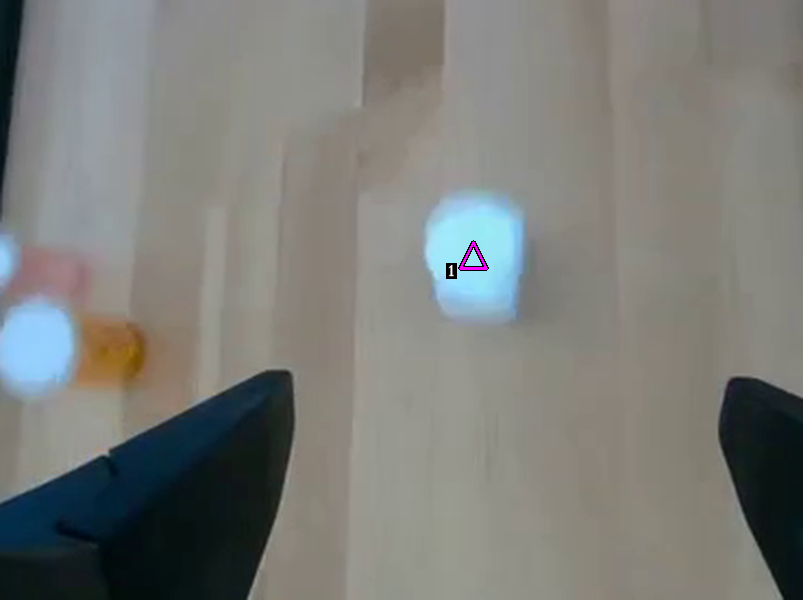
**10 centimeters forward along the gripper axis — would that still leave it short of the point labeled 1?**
yes

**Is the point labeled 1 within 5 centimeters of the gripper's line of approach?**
yes

